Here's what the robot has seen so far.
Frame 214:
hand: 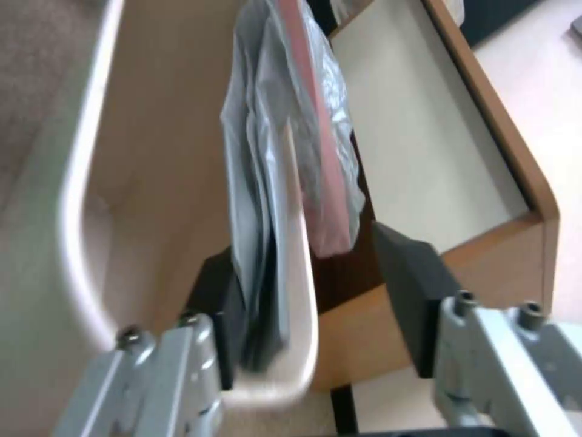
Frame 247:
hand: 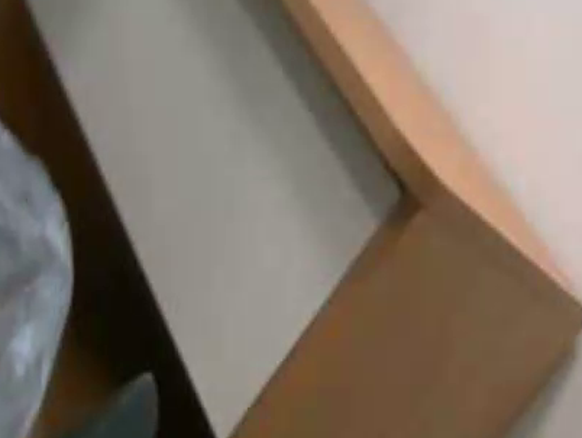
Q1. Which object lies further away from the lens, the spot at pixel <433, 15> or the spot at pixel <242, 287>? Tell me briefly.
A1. The spot at pixel <433, 15> is the farther one.

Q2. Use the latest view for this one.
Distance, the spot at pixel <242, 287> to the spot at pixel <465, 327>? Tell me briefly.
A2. About 5.9 inches, straight-line.

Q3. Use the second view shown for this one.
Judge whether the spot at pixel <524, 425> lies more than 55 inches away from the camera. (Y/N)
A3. N

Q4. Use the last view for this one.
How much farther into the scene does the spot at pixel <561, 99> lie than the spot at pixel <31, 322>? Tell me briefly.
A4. Just about 13.7 inches.

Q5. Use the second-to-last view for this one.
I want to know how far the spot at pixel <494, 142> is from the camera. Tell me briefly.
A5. About 12.7 inches.

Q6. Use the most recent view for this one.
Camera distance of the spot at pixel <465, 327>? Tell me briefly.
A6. Approximately 17.7 inches.

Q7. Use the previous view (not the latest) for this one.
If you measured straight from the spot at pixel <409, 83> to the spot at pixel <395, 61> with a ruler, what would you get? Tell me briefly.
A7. Approximately 1.8 inches.

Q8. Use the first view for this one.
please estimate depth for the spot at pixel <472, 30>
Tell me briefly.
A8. I'd say 27.5 inches.

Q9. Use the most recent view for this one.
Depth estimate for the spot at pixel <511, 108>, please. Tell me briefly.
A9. Somewhere near 26.9 inches.

